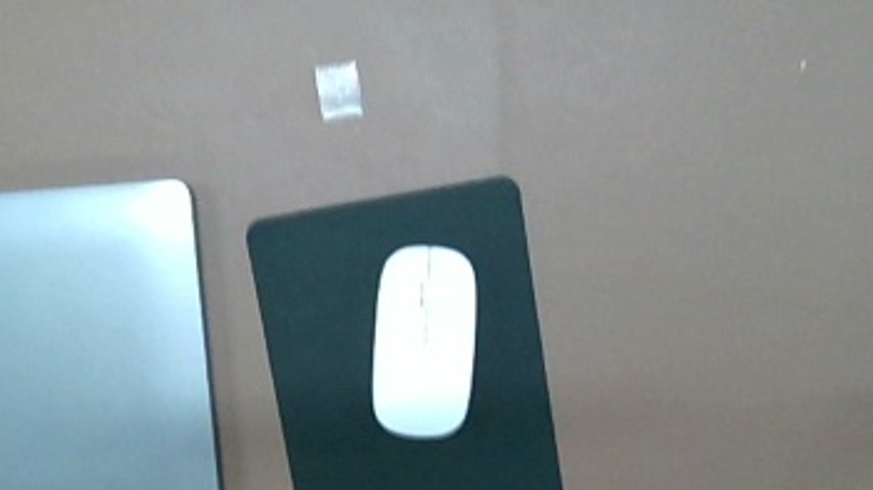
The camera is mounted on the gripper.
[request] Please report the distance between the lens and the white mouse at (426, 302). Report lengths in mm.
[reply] 571 mm
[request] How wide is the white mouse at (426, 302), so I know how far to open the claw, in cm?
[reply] 6 cm
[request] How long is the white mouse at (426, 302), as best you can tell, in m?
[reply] 0.12 m
